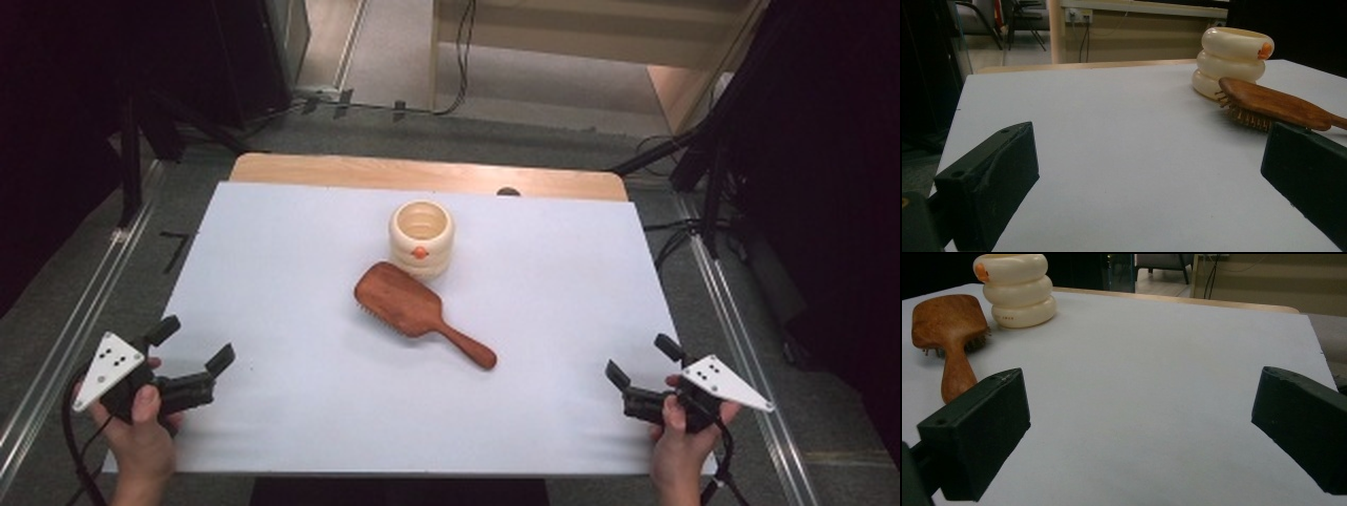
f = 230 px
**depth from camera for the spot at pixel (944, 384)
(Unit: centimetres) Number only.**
21.3

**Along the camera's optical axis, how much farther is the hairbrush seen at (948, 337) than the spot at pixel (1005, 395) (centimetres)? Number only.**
19.3

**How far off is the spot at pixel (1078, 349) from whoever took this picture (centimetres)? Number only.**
29.5

